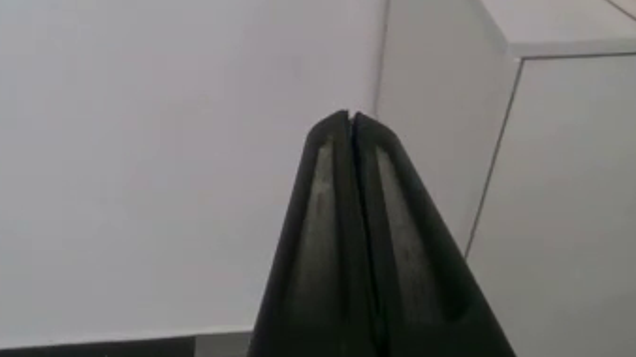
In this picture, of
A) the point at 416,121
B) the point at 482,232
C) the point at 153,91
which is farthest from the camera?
the point at 153,91

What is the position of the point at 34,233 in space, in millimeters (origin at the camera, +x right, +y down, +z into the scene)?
(-328, 64, 691)

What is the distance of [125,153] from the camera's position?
2.071 ft

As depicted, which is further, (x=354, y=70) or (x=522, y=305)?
(x=354, y=70)

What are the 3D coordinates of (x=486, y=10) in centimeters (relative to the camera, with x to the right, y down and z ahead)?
(8.7, -8.8, 31.8)

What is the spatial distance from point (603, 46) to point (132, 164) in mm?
487

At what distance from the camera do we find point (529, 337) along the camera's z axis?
495 mm

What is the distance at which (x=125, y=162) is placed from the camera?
2.102ft

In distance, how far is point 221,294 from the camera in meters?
0.816

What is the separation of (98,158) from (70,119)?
56 millimetres

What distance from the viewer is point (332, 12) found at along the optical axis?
0.556 m

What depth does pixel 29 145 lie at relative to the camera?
607 millimetres

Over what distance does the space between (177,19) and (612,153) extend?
373mm

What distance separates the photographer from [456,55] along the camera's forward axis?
0.374 metres

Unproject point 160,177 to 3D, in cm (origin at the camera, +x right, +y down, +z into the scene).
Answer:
(-17.4, -0.2, 66.2)

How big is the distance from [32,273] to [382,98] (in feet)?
1.571

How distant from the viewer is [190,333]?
2.838 ft

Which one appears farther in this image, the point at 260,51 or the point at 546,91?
the point at 260,51

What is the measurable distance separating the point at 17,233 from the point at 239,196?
25.9cm

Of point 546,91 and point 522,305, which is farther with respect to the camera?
point 522,305

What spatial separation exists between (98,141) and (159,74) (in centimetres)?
10.5

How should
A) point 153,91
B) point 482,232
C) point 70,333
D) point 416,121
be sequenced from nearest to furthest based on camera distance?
point 482,232, point 416,121, point 153,91, point 70,333

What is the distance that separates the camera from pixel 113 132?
0.612 metres
